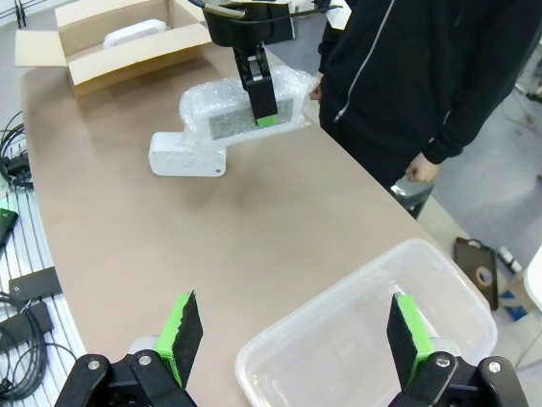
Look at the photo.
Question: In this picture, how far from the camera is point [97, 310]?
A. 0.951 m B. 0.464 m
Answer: B

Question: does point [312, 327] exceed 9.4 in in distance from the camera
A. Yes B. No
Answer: A

